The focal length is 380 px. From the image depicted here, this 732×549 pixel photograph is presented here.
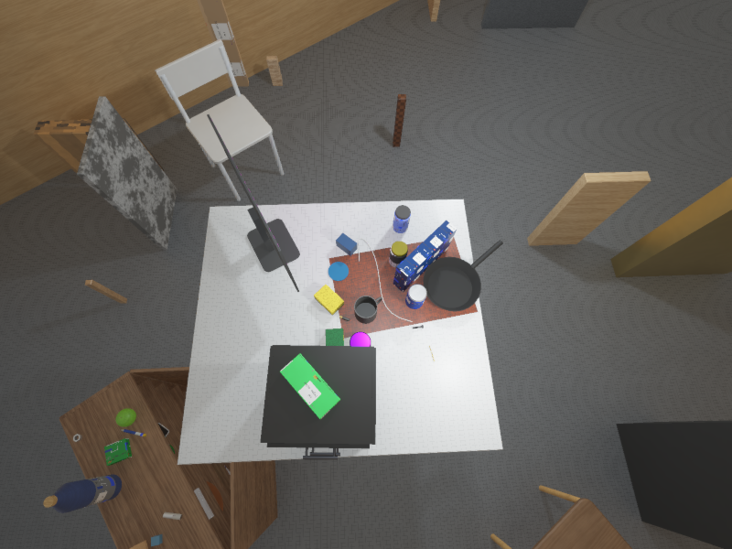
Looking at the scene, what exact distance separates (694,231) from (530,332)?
3.324 ft

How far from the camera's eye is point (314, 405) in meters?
1.100

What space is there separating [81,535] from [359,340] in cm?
196.4

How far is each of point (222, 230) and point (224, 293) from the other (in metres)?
0.301

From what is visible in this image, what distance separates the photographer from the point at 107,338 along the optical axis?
2451 mm

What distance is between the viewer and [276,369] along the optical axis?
3.798 feet

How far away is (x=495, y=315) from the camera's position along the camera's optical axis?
8.313 ft

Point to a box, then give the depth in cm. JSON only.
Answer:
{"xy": [424, 256], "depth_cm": 146.6}

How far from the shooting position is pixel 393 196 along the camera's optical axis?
286.6cm

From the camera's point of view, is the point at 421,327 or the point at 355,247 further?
the point at 355,247

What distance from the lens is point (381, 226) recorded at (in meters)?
1.724

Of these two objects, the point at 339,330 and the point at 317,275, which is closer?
the point at 339,330

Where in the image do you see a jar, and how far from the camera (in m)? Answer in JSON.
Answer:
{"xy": [401, 219], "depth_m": 1.595}

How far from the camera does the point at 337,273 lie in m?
1.633

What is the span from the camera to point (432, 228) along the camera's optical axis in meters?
1.723

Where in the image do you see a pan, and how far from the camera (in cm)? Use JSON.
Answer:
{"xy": [455, 282], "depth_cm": 162.3}

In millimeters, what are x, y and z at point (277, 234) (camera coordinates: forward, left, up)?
(1692, 389, 176)

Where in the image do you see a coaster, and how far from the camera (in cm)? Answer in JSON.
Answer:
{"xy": [338, 271], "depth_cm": 163.6}

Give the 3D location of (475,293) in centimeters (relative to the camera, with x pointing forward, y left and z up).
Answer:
(158.6, -45.2, -7.8)

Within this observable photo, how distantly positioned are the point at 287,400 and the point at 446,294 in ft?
2.611

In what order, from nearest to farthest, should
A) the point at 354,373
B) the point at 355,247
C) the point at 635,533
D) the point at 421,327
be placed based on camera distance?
the point at 354,373
the point at 421,327
the point at 355,247
the point at 635,533
